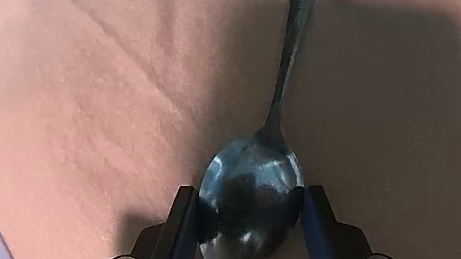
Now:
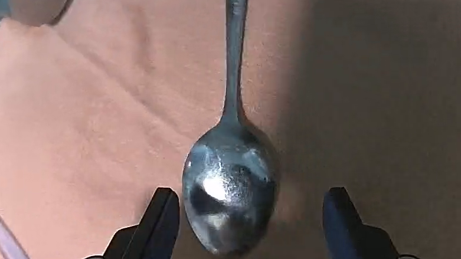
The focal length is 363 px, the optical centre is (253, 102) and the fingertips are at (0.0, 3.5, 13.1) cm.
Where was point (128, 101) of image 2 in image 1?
[142, 81]
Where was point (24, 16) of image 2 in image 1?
out of view
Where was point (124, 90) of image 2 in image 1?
[138, 69]
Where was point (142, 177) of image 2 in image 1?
[148, 168]
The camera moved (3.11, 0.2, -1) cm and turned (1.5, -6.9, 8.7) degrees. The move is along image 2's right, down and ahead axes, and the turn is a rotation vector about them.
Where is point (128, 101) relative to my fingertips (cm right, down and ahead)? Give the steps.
Same point in image 1: (142, 81)
Lens distortion: small
With the camera's turn undone = (142, 81) rotated by (-1.5, 6.9, -8.7) degrees = (187, 104)
Parallax in x = 187 - 128 = 59 px
Pixels from centre = 187 - 253 = -66 px
Depth = (focal length * move right - pixels from centre * move ahead) / parallax = (363 * 3.11 - (-66) * (-1)) / 59 = (1128.93 - 66) / 59 = 1062.93 / 59 = 18.0 cm
Right of the camera ~ -6.5 cm
Down from the camera ~ -0.1 cm
From the fingertips = (right, down, depth) - fingertips = (-6.5, -0.1, 18.0) - (0.0, 3.5, 13.1) = (-6.5, -3.6, 4.9) cm
Between the fingers? no
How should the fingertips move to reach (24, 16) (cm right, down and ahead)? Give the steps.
Same point in image 1: out of view, so can't triangulate
Depth by eye ~ 18.5 cm
Right of the camera ~ -14.0 cm
Down from the camera ~ -5.2 cm
From the fingertips = (right, down, depth) - fingertips = (-14.0, -5.2, 18.5) - (0.0, 3.5, 13.1) = (-14.0, -8.7, 5.4) cm
Between the fingers? no
